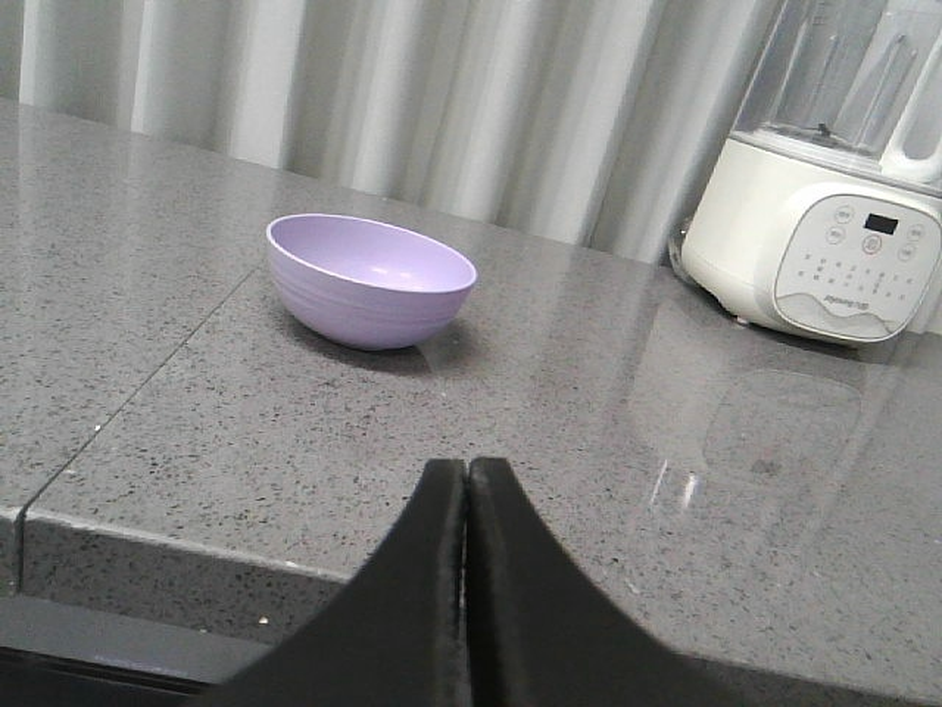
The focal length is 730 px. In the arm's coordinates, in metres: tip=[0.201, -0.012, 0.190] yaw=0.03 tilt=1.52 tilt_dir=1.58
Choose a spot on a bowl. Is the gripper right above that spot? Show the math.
Bowl: pixel (393, 305)
Where the gripper would land: below the image
Error right in the image ≈ -0.019 m
Error up in the image ≈ 0.293 m
Image right, in the arm's axes = (cos(yaw), sin(yaw)) = (cos(0.03), sin(0.03)) = (1.000, 0.030)
Image up, in the arm's axes = (-sin(yaw), cos(yaw)) = (-0.030, 1.000)
Move = error right × image right + error up × image up = -0.019 × (1.000, 0.030) + 0.293 × (-0.030, 1.000) = (-0.028, 0.292) m
Target = tip + move = (0.201, -0.012) + (-0.028, 0.292) = (0.173, 0.280) m
Length of the move = √((-0.028)² + 0.292²) = 0.293 m
Lined up (within 0.02 m)? 0.293 ≥ 0.02, so no
